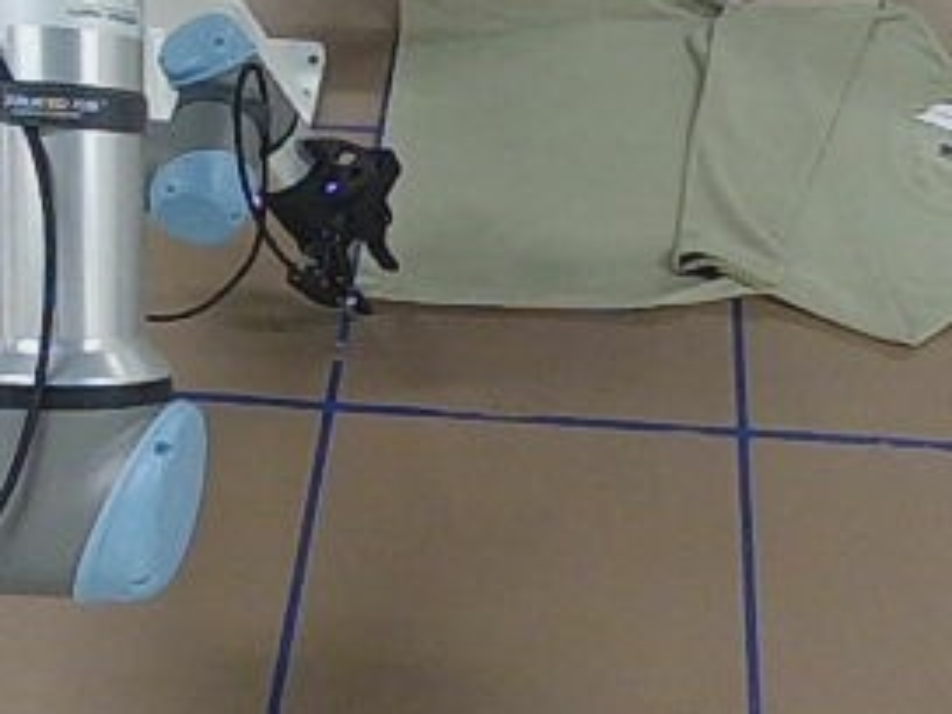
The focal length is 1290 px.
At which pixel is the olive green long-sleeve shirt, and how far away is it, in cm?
(827, 155), 145.3 cm
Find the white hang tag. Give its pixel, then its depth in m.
(943, 113), 1.488 m
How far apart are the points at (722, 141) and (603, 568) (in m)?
0.569
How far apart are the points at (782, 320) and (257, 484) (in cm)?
55.0
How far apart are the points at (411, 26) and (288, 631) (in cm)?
81.3
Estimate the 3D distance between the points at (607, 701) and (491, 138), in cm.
68.9
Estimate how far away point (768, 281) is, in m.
1.323
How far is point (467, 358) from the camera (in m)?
1.283
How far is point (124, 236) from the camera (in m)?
0.709
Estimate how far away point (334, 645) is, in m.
1.109
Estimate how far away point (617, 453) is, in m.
1.220
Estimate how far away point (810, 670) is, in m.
1.093
